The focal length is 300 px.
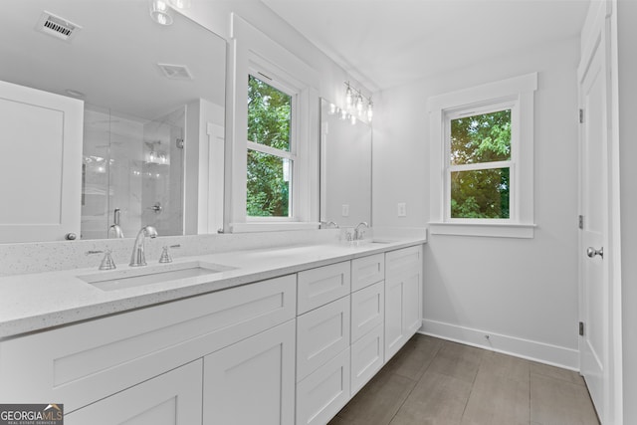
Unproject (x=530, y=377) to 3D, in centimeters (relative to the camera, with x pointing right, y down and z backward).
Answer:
(144, 112, -201)

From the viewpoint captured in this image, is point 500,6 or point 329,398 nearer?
point 329,398

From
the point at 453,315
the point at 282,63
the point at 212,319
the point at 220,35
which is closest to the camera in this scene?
the point at 212,319

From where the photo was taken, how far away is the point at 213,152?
160cm

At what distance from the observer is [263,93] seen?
2002 millimetres

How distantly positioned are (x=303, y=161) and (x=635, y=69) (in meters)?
1.76

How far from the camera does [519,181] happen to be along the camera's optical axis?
2.33 meters

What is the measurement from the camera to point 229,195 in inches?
66.4

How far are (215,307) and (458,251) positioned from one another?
2.27 metres

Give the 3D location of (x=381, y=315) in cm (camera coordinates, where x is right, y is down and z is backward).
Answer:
(41, 66, -191)

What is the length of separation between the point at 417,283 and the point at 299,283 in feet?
5.38

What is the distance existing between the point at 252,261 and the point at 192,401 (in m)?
0.59

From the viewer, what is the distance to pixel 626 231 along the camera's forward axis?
47.4 inches

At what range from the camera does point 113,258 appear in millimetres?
1211

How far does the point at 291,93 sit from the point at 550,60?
6.44 ft

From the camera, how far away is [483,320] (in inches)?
97.1

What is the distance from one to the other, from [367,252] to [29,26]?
5.61ft

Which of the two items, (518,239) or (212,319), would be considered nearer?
(212,319)

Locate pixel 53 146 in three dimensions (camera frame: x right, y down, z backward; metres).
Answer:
(-0.94, -0.23, -1.06)

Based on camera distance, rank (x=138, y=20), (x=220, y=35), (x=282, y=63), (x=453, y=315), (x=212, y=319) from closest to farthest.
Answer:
(x=212, y=319)
(x=138, y=20)
(x=220, y=35)
(x=282, y=63)
(x=453, y=315)

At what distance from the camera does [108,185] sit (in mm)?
1189

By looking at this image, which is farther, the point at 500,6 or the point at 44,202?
the point at 500,6

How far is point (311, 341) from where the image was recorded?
1.31 meters
